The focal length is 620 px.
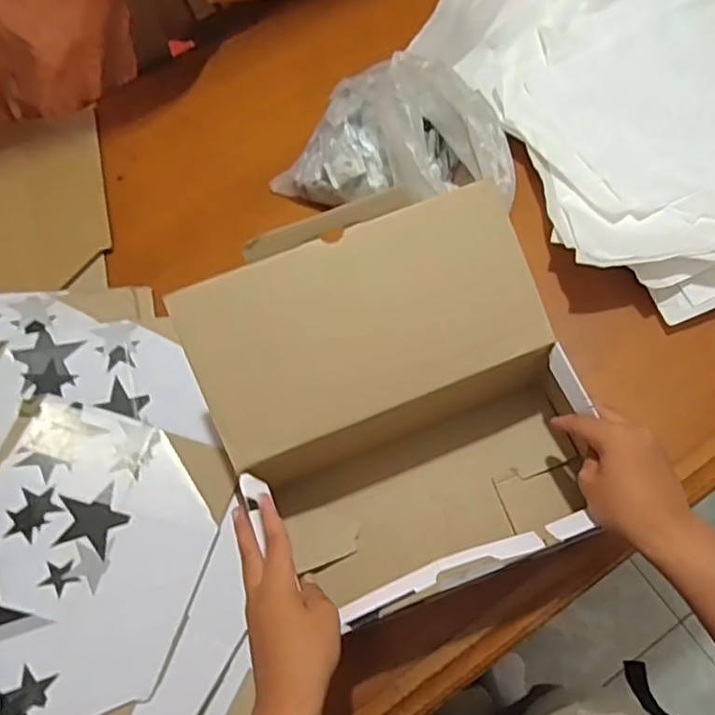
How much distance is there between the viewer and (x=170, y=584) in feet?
1.797

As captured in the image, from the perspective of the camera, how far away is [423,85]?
593 millimetres

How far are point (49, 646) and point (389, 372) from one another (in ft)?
1.171

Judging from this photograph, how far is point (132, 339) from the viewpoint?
0.653 meters

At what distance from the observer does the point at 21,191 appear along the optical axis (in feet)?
2.522

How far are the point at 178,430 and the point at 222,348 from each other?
0.525 ft

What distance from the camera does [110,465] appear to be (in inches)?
22.97

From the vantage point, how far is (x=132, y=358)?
2.117 feet

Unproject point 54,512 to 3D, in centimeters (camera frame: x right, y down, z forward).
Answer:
(-25.5, 13.5, 56.0)

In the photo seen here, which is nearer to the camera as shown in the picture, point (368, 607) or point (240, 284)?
point (368, 607)

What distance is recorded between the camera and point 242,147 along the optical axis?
80.7cm

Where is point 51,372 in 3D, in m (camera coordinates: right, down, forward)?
(-0.286, 0.018, 0.636)

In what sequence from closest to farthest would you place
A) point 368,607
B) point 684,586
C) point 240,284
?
point 684,586
point 368,607
point 240,284

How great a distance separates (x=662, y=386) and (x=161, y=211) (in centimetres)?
58.9

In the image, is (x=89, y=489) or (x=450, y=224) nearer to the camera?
(x=450, y=224)

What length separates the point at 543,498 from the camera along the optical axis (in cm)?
53.5

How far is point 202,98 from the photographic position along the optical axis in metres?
0.835

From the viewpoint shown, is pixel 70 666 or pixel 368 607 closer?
pixel 368 607

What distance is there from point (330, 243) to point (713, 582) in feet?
1.207

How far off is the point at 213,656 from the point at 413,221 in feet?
1.317

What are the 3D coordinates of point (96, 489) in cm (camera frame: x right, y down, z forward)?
(-22.6, 11.9, 57.2)

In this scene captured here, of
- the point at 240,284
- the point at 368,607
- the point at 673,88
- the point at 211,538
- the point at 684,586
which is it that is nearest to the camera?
the point at 684,586

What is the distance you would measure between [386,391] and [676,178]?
398 mm
